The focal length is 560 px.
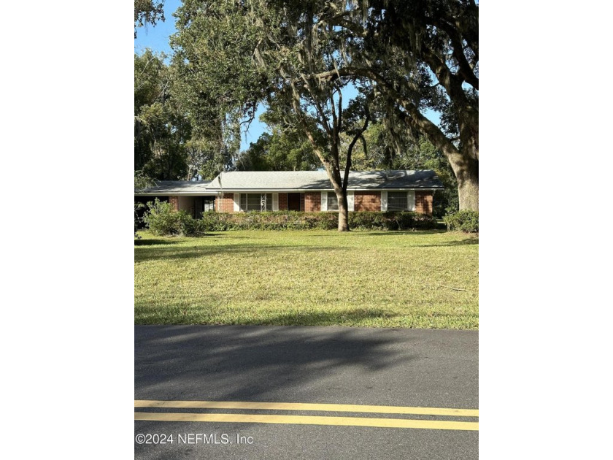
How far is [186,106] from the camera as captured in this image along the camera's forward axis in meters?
15.2

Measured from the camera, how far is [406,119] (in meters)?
18.8

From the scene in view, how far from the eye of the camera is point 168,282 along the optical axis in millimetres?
9234

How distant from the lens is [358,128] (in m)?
25.0

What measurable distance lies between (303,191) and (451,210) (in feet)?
29.4

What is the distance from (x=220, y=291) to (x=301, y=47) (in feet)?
29.5

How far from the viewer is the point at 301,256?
42.2 feet

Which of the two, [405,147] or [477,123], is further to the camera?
[405,147]

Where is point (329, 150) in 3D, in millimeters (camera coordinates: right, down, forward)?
(993, -3450, 24281)

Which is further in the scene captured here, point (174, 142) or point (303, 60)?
point (174, 142)

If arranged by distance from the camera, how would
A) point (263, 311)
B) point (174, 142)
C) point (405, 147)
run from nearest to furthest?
point (263, 311)
point (405, 147)
point (174, 142)

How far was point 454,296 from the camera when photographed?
782cm

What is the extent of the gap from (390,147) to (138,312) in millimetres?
16547

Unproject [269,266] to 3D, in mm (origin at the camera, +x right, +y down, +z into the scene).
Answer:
(-739, 724, 11273)

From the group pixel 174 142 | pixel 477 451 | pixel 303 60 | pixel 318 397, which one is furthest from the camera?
pixel 174 142

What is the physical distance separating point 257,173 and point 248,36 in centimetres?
1514

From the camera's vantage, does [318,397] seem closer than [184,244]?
Yes

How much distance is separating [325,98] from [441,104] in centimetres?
519

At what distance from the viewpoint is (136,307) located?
7.02 metres

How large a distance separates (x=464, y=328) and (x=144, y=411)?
10.9ft

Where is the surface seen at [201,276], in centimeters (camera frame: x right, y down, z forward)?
(-186, 82, 990)

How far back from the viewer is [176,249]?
14109mm

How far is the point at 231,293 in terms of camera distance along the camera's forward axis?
27.0 feet
